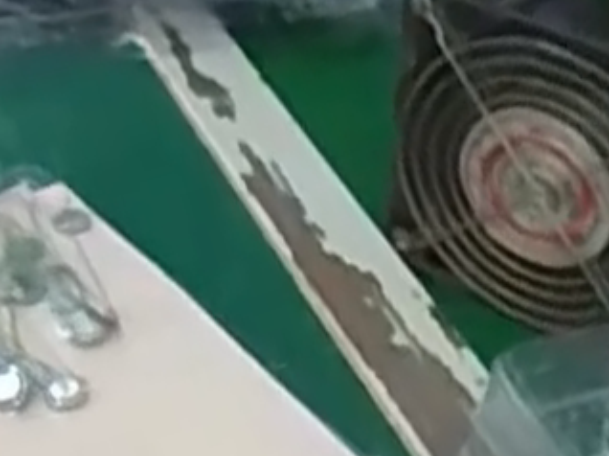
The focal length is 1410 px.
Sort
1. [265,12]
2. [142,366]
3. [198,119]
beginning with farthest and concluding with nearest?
[265,12]
[198,119]
[142,366]

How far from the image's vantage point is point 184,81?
0.621m

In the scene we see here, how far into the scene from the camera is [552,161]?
1.546ft

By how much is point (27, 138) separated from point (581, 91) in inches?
10.66

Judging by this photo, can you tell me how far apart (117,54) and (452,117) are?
200 millimetres

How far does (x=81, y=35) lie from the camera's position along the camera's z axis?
0.632 meters

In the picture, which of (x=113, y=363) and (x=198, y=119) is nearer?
(x=113, y=363)

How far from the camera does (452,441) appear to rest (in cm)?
43.0

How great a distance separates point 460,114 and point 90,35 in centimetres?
21.5

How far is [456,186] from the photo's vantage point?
1.648 feet

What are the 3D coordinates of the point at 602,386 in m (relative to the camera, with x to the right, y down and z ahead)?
(0.086, 0.045, 0.400)

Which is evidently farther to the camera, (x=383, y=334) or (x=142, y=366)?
(x=383, y=334)

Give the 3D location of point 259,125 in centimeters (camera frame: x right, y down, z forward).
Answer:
(-1.9, -4.3, 59.1)

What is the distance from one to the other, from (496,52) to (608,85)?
0.041 metres

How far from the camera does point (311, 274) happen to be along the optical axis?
1.694 feet

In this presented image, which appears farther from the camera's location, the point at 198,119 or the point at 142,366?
the point at 198,119

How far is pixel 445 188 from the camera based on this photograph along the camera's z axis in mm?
511

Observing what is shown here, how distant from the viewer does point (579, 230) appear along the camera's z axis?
0.481m

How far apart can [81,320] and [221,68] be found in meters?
0.215

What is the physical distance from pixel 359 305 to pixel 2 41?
223mm

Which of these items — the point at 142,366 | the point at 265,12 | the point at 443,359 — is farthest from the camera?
the point at 265,12

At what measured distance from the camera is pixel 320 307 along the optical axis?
0.504 meters

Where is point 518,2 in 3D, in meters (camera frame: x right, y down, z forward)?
(0.075, -0.079, 0.489)
